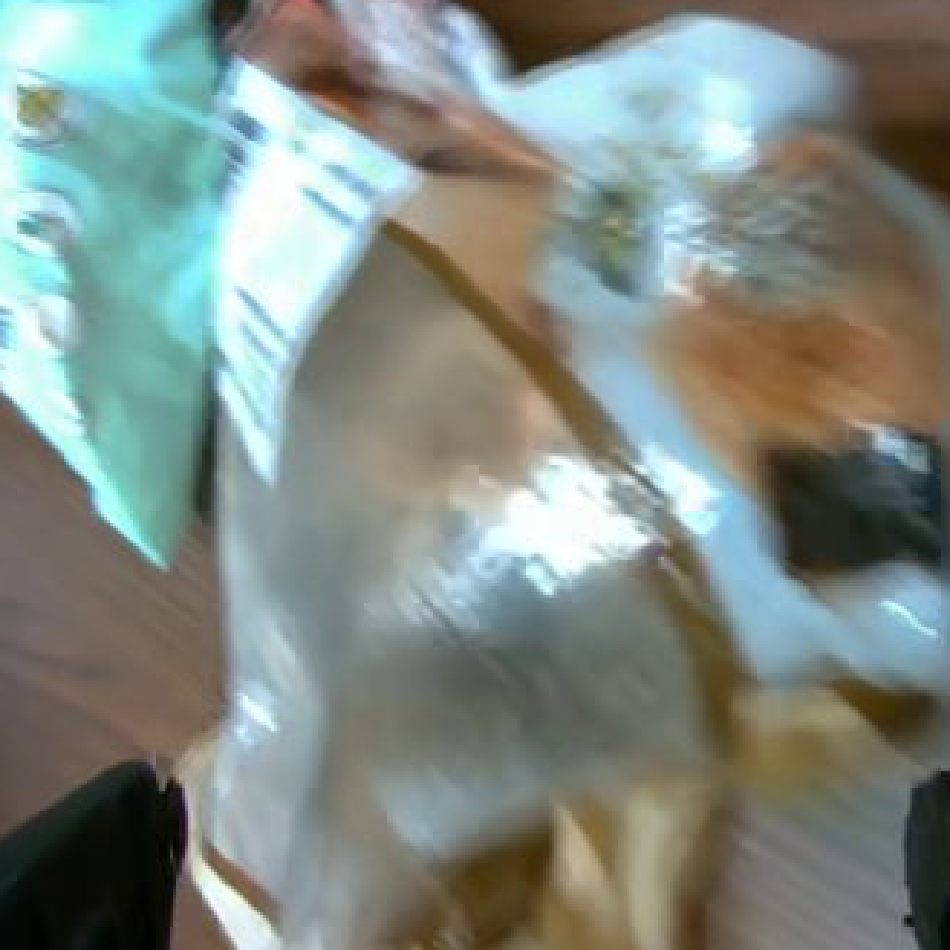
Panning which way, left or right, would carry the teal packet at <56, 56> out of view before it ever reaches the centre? Right
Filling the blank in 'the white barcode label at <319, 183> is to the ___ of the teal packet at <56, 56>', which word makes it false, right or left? Left
